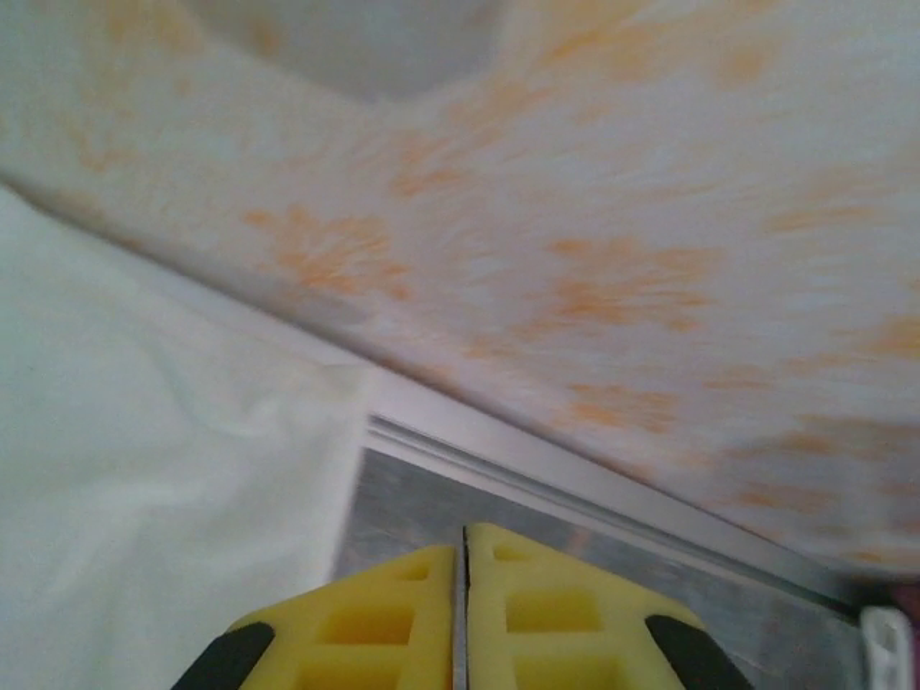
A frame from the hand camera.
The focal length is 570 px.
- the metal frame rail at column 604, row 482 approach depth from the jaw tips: 16.9 cm
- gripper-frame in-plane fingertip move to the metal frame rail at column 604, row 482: right: 7.6 cm, then down: 12.2 cm
